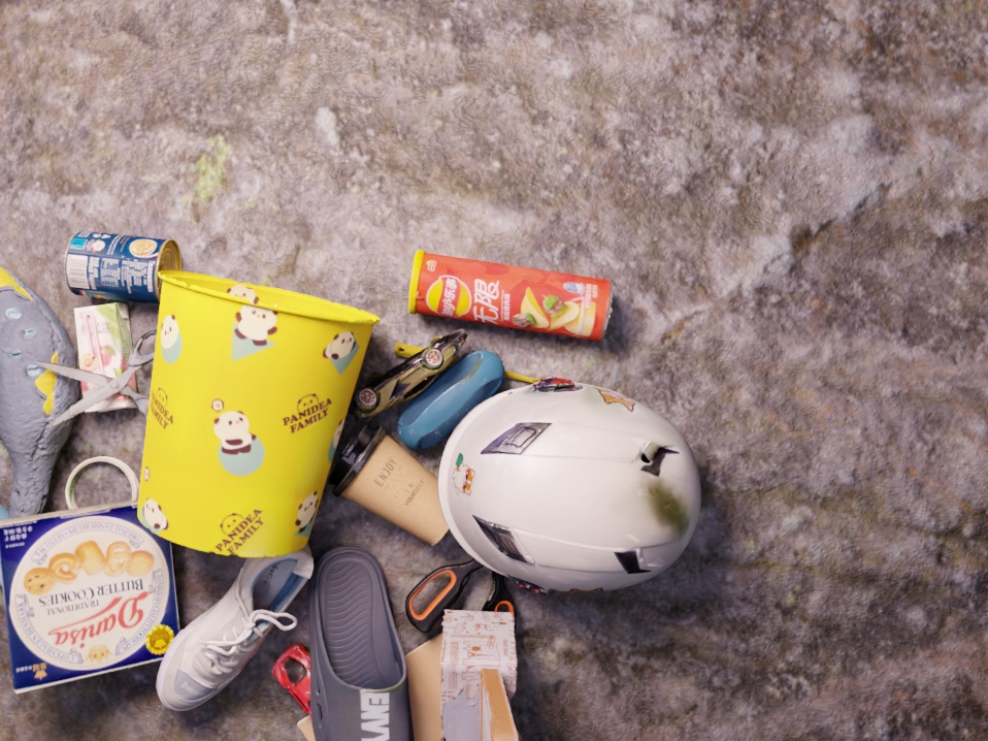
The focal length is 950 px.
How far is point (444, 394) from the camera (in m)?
1.00
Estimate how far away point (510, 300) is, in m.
1.00
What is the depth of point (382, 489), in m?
0.99
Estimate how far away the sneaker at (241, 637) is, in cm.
104.0
